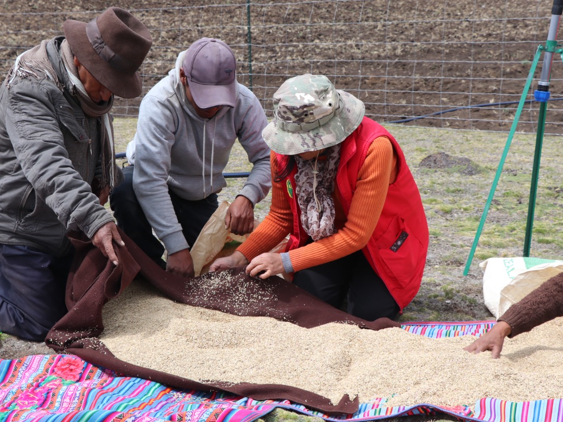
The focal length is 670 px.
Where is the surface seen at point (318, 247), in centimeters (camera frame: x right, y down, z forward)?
(16, 16, 297)

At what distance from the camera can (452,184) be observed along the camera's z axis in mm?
5360

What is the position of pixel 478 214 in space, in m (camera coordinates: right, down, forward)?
(1.34, 0.02, 4.68)

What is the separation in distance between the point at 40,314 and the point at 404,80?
7949mm

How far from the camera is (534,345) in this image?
8.99 feet

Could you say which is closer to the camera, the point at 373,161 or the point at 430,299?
the point at 373,161

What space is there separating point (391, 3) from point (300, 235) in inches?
571

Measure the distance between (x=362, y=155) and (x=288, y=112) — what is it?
0.38 m

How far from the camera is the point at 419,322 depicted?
123 inches

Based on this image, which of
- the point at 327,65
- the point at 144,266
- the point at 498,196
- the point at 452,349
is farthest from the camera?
the point at 327,65

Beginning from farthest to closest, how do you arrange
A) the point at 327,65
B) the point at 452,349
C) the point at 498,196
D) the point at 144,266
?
the point at 327,65 → the point at 498,196 → the point at 144,266 → the point at 452,349

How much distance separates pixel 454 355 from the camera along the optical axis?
8.10 ft

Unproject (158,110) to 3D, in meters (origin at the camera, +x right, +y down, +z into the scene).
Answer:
(-0.59, -0.48, 3.15)

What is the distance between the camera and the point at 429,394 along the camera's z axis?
230cm

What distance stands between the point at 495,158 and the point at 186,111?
3.71 m

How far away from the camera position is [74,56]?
278cm

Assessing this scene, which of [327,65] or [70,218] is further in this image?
[327,65]

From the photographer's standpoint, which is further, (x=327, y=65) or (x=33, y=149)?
(x=327, y=65)

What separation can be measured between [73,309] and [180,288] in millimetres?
576

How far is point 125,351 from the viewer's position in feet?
8.66

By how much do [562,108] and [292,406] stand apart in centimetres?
732

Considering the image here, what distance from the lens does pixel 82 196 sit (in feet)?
8.47

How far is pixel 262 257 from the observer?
9.95 ft
